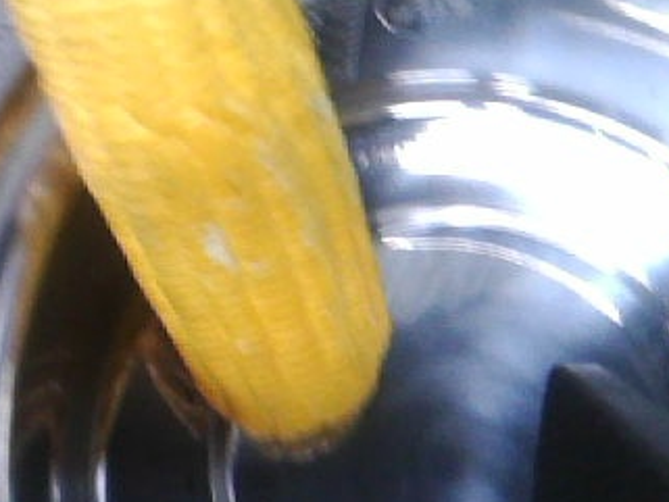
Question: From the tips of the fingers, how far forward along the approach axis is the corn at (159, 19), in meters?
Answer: 0.045

